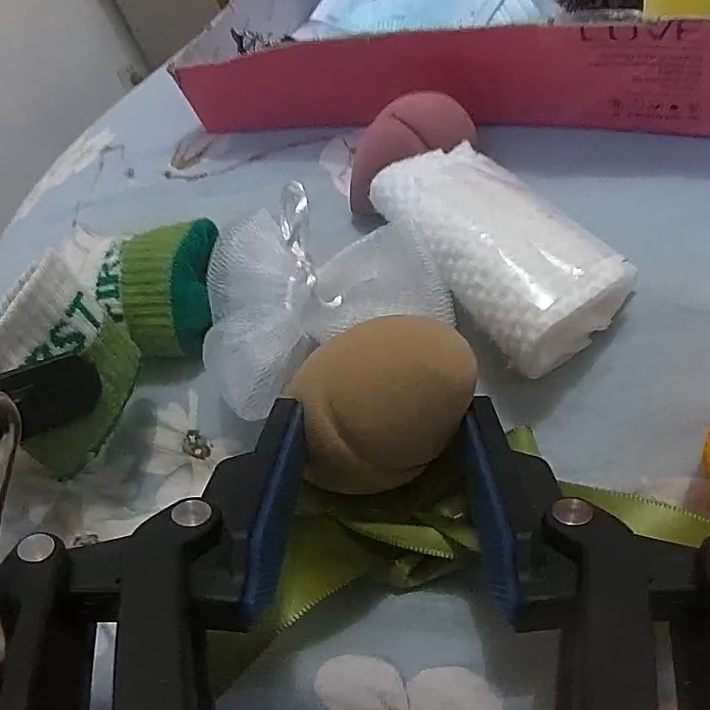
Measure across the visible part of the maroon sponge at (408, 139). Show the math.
Physical size ≈ 4.9 cm
Opposite edges: (349, 181), (459, 104)
Size in the image = √((459 - 349)² + (181 - 104)²) = 134 px
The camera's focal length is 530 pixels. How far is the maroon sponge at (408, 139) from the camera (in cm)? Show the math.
Distance from the camera = focal length · physical size / size in the image = 530 · 4.9 / 134 = 19.4 cm
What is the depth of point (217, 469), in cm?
9.0
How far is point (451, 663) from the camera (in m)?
0.089
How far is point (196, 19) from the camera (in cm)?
127.6
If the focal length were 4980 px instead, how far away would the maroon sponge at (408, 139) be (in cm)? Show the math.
Distance from the camera = focal length · physical size / size in the image = 4980 · 4.9 / 134 = 182.1 cm
